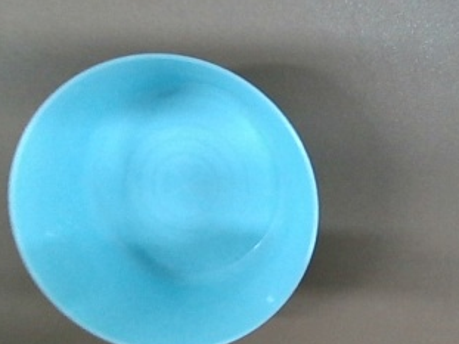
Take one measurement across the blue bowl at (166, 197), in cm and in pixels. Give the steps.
True size ≈ 12.1 cm
Opposite edges: (53, 94), (273, 314)
Size in the image = √((273 − 53)² + (314 − 94)²) = 311 px
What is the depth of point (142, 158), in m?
0.261
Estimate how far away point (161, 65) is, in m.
0.222
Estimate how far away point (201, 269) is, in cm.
26.8
